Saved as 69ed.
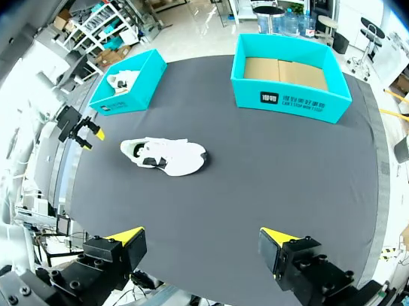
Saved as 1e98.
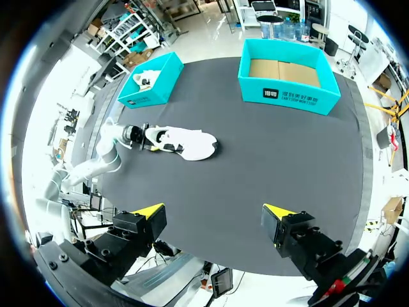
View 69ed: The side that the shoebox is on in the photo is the right.
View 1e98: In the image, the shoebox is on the right.
